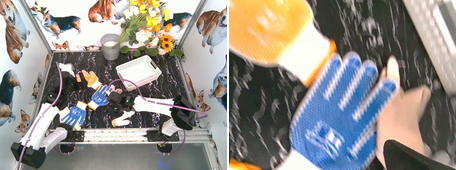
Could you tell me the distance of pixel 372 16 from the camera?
0.42 m

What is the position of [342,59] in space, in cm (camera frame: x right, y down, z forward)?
(-0.1, -3.7, 38.4)

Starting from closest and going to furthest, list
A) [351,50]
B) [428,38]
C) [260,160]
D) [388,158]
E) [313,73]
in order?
1. [388,158]
2. [260,160]
3. [313,73]
4. [351,50]
5. [428,38]

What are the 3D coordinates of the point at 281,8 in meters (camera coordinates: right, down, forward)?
(-0.084, -0.107, 0.354)

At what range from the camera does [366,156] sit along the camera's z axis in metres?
0.37

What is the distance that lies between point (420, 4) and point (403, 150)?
0.34 m

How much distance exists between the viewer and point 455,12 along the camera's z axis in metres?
0.37

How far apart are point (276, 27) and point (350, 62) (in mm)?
117

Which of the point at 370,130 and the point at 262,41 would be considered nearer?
the point at 262,41

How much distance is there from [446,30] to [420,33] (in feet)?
0.19

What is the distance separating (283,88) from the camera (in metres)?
0.34

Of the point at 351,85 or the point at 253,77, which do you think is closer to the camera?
the point at 253,77

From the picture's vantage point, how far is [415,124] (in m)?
0.42

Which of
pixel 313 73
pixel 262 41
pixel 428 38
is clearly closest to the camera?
pixel 262 41

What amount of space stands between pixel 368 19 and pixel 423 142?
0.22 m

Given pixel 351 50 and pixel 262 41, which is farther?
pixel 351 50

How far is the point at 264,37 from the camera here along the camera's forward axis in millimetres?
336

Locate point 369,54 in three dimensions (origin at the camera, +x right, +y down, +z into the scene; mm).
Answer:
(40, -47, 405)

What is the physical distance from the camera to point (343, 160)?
350 mm

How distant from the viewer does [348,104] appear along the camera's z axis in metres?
0.37

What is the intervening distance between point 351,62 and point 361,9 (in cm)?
8.8

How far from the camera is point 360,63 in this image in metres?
0.39

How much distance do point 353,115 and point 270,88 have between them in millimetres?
125
